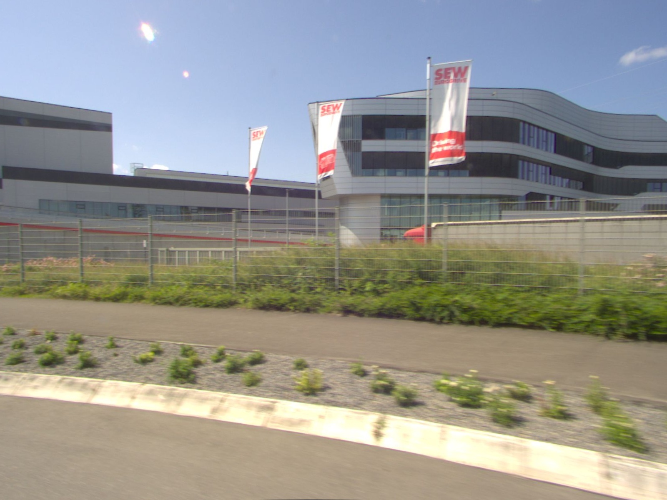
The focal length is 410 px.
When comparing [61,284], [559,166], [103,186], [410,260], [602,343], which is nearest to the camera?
[602,343]

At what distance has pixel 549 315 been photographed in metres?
6.60

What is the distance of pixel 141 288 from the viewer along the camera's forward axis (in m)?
10.3

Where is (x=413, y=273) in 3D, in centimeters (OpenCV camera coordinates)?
(156, 44, 814)

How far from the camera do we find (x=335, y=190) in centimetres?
4929

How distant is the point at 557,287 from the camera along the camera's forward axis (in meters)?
7.30

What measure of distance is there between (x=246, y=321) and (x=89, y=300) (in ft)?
17.6

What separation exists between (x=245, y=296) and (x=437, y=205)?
14.9 feet

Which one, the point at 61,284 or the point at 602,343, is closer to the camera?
the point at 602,343

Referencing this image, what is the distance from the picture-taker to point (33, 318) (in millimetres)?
7871

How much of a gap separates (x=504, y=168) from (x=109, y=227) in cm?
4482

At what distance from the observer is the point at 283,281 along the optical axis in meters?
8.99

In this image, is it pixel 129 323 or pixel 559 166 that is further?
pixel 559 166

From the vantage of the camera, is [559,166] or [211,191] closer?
[559,166]

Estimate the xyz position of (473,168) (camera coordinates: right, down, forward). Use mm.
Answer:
(16335, -9107, 49057)

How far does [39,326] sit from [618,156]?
81.9 metres

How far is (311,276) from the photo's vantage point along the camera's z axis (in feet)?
29.5

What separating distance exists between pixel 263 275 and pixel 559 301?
5782 millimetres

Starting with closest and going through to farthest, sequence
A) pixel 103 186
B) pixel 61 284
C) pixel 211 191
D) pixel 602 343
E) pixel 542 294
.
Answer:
1. pixel 602 343
2. pixel 542 294
3. pixel 61 284
4. pixel 103 186
5. pixel 211 191

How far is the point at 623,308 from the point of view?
6103 mm

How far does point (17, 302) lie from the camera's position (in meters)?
9.82

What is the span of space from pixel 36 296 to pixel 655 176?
8568 cm

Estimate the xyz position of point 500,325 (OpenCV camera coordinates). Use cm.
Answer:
(276, 121, 692)
